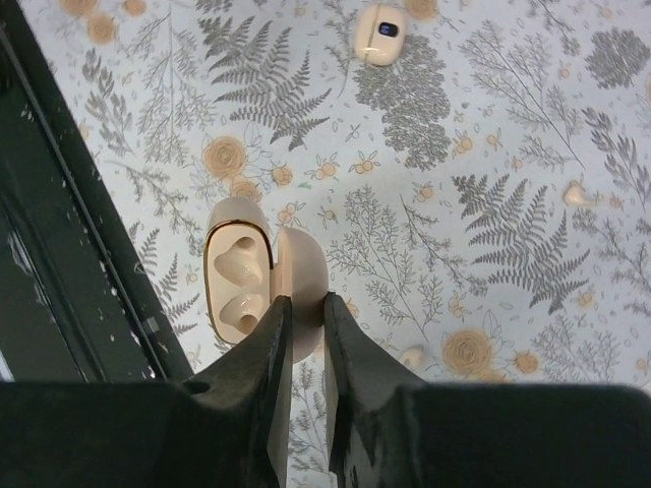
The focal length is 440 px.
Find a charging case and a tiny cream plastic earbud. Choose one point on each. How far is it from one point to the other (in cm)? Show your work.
Charging case: at (244, 280), depth: about 15.0 cm
Tiny cream plastic earbud: at (577, 198), depth: about 41.0 cm
Offset in the image plane: about 27.9 cm
Depth offset = 41.0 - 15.0 = 26.0 cm
Total distance = sqrt(offset in the image plane^2 + depth offset^2) = sqrt(27.9^2 + 26.0^2) = 38.1 cm
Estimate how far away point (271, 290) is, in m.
0.152
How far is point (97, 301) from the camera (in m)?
0.410
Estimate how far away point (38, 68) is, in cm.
42.3
